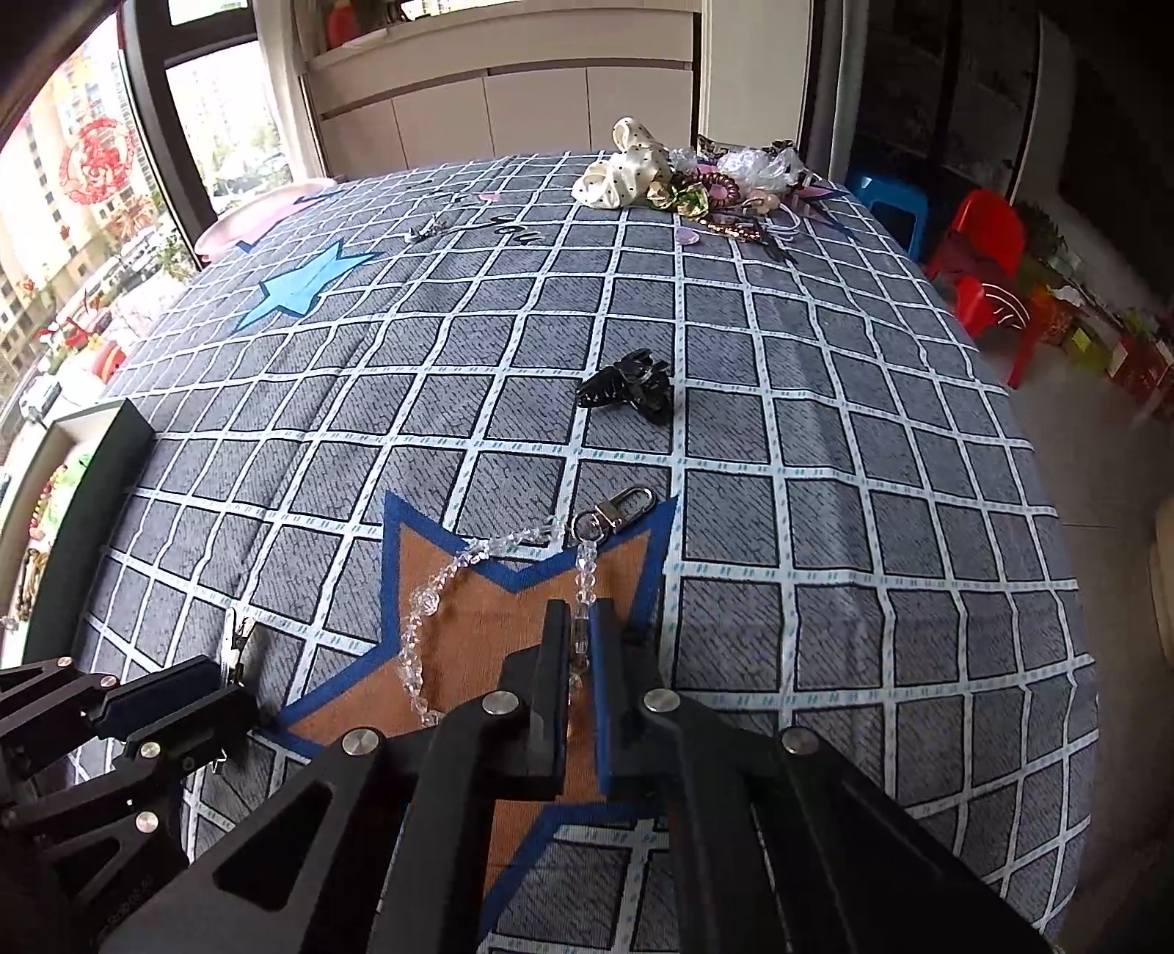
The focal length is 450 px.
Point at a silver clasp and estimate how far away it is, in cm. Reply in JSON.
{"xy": [605, 518], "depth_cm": 15.4}
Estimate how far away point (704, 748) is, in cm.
6.5
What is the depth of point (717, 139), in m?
0.854
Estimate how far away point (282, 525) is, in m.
0.160
